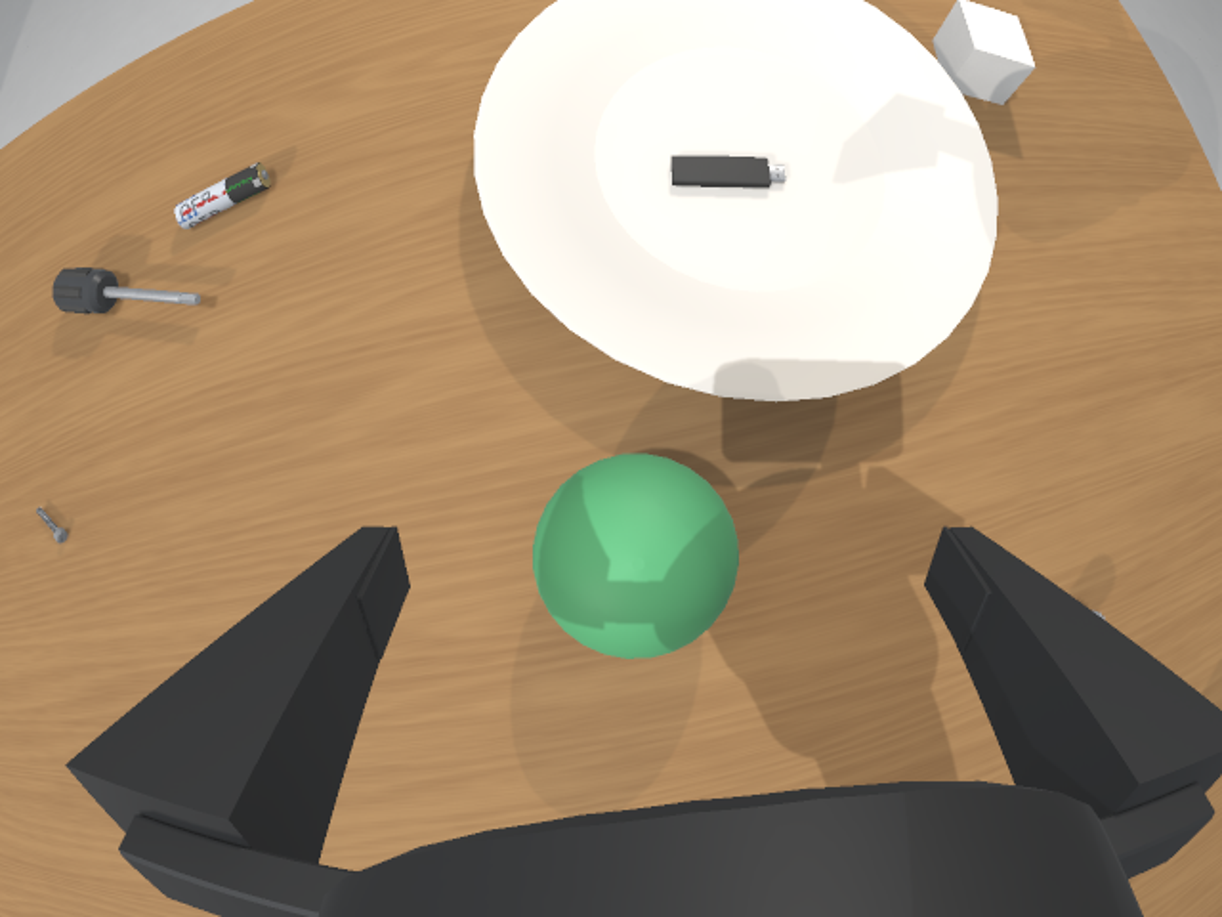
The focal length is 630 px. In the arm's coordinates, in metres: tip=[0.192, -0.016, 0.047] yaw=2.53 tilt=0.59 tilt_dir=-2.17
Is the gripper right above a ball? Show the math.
Ball: pixel (634, 556)
Where the gripper would land: (655, 544)
Error right in the image: about -0.006 m
Error up in the image: about -0.004 m
Image right, in the arm's axes = (cos(yaw), sin(yaw)) = (cos(2.53), sin(2.53)) = (-0.819, 0.574)
Image up, in the arm's axes = (-sin(yaw), cos(yaw)) = (-0.574, -0.819)
Move = error right * image right + error up * image up = -0.006 * (-0.819, 0.574) + (-0.004) * (-0.574, -0.819) = (0.007, 0.000) m
Goal = tip + move = (0.192, -0.016) + (0.007, 0.000) = (0.199, -0.016) m
Length of the move = sqrt(0.007^2 + 0.000^2) = 0.007 m
Lined up (within 0.02 m)? 0.007 < 0.02, so yes
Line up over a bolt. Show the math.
Bolt: pixel (52, 526)
Where the gripper would land: (655, 544)
Error right in the image: about -0.303 m
Error up in the image: about -0.009 m, ignoring height (the point only appears above the landing spot because of the viewpoint)
Image right, in the arm's axes = (cos(yaw), sin(yaw)) = (cos(2.53), sin(2.53)) = (-0.819, 0.574)
Image up, in the arm's axes = (-sin(yaw), cos(yaw)) = (-0.574, -0.819)
Move = error right * image right + error up * image up = -0.303 * (-0.819, 0.574) + (-0.009) * (-0.574, -0.819) = (0.253, -0.167) m
Goal = tip + move = (0.192, -0.016) + (0.253, -0.167) = (0.445, -0.183) m
Length of the move = sqrt(0.253^2 + (-0.167)^2) = 0.303 m
Lined up to begin with (within 0.02 m)? 0.303 >= 0.02, so no
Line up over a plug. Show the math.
Plug: pixel (724, 170)
Where the gripper would land: (655, 544)
Error right in the image: about 0.033 m
Error up in the image: about 0.149 m
Image right, in the arm's axes = (cos(yaw), sin(yaw)) = (cos(2.53), sin(2.53)) = (-0.819, 0.574)
Image up, in the arm's axes = (-sin(yaw), cos(yaw)) = (-0.574, -0.819)
Move = error right * image right + error up * image up = 0.033 * (-0.819, 0.574) + 0.149 * (-0.574, -0.819) = (-0.113, -0.103) m
Goal = tip + move = (0.192, -0.016) + (-0.113, -0.103) = (0.079, -0.119) m
Length of the move = sqrt((-0.113)^2 + (-0.103)^2) = 0.153 m
Lined up to begin with (within 0.02 m)? 0.153 >= 0.02, so no
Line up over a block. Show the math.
Block: pixel (984, 52)
Where the gripper would land: (655, 544)
Error right in the image: about 0.162 m
Error up in the image: about 0.220 m
Image right, in the arm's axes = (cos(yaw), sin(yaw)) = (cos(2.53), sin(2.53)) = (-0.819, 0.574)
Image up, in the arm's axes = (-sin(yaw), cos(yaw)) = (-0.574, -0.819)
Move = error right * image right + error up * image up = 0.162 * (-0.819, 0.574) + 0.220 * (-0.574, -0.819) = (-0.259, -0.087) m
Goal = tip + move = (0.192, -0.016) + (-0.259, -0.087) = (-0.067, -0.103) m
Length of the move = sqrt((-0.259)^2 + (-0.087)^2) = 0.273 m
Lined up to begin with (within 0.02 m)? 0.273 >= 0.02, so no
